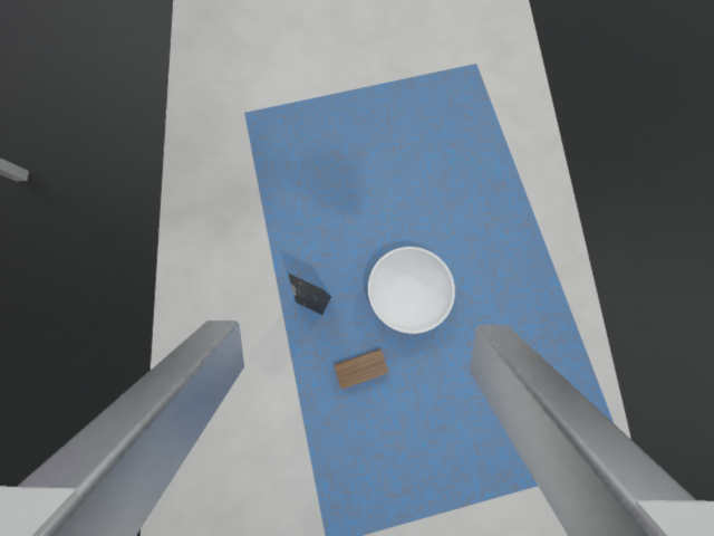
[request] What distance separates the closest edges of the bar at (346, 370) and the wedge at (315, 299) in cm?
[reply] 7.6 centimetres
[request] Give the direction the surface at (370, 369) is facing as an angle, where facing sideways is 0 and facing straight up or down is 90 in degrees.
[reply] 90 deg
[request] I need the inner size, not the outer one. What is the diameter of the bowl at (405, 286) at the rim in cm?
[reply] 12.0 centimetres
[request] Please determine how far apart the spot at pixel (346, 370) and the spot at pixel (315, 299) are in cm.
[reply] 11.7 centimetres
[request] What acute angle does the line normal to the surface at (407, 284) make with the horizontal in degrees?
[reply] 90 deg
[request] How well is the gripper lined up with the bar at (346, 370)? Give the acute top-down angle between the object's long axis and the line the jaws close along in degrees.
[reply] 19 deg
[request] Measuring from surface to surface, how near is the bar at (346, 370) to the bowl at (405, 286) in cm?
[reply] 3.9 centimetres
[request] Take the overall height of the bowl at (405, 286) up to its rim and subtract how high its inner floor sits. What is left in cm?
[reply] 3.6 centimetres
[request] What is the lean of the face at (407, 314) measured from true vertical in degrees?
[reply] 62 deg
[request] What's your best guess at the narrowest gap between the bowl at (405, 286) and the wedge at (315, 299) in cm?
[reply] 5.7 centimetres
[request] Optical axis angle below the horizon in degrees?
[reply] 79 deg
